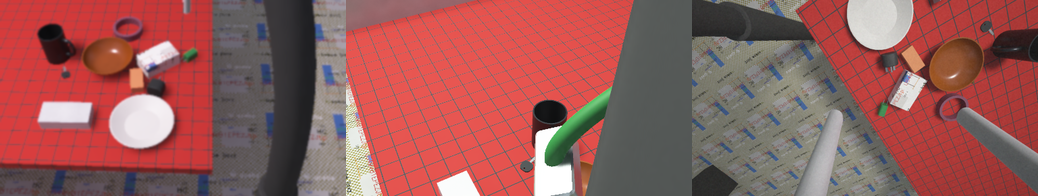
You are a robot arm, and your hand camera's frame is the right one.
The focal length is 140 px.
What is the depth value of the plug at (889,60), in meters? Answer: It's 0.384 meters away.
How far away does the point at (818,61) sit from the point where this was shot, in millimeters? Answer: The camera is 1130 millimeters from the point at (818,61).
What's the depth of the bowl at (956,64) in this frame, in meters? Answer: About 0.430 meters from the camera.
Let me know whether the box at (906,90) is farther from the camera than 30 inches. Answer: No
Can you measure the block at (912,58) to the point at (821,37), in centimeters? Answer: approx 26.1 centimeters
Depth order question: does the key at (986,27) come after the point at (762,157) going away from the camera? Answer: No
